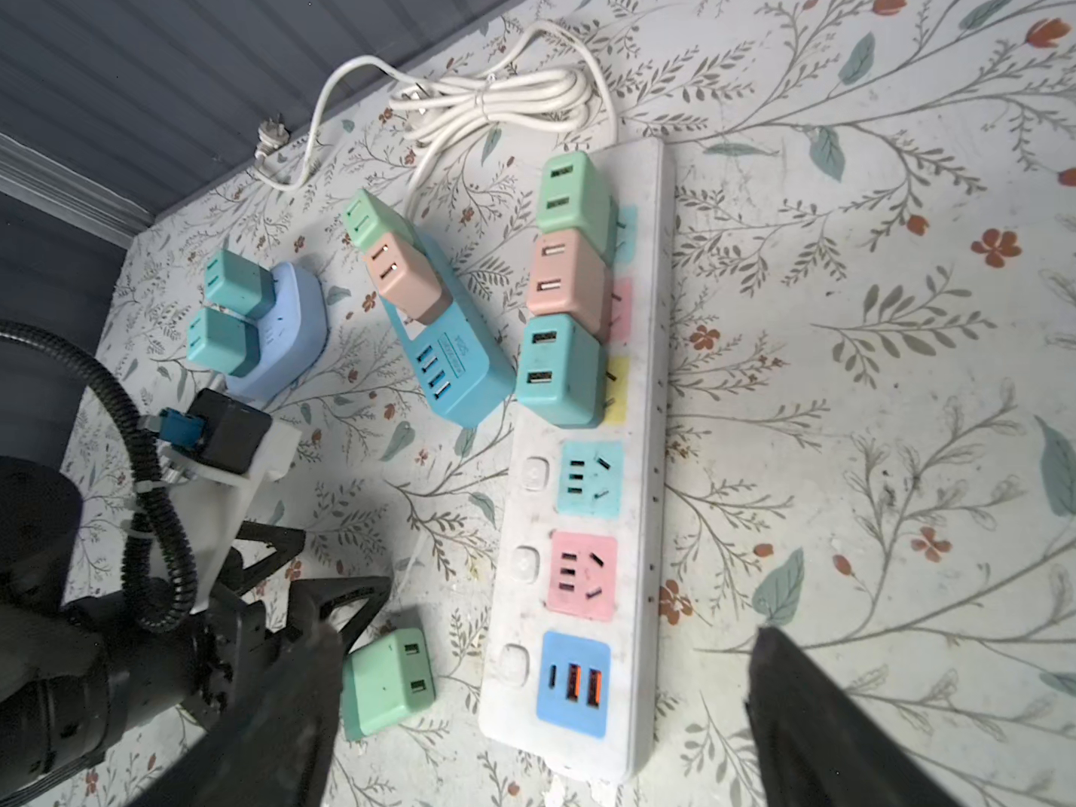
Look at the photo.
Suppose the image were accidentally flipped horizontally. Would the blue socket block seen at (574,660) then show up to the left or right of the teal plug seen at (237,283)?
left

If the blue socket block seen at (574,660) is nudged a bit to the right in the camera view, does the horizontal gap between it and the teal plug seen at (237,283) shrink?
no

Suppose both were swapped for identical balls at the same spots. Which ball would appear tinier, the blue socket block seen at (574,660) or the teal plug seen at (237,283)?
the teal plug

